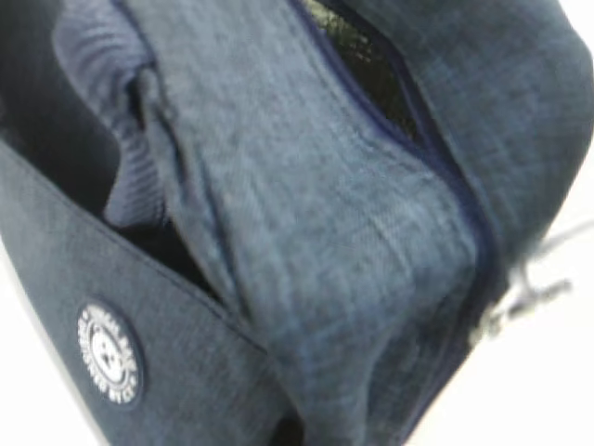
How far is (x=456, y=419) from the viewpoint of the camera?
228mm

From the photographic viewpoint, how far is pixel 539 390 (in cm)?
24.3

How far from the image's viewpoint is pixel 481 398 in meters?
0.236

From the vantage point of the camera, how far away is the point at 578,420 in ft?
0.776

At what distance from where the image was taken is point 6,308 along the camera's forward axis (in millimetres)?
233

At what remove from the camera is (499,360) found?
25.0 cm

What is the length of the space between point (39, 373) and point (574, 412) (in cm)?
26.7

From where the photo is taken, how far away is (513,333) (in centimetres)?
26.0

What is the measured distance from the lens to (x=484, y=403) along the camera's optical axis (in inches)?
9.25

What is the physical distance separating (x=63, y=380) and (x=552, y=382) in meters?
0.249

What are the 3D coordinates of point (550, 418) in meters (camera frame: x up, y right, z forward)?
(-0.108, 0.130, 0.235)

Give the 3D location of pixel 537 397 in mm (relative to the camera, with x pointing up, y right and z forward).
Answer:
(-99, 126, 241)

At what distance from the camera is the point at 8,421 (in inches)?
7.95

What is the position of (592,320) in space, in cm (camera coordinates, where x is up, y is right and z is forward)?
(-6.7, 17.6, 27.4)

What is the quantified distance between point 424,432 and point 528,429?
0.054 m
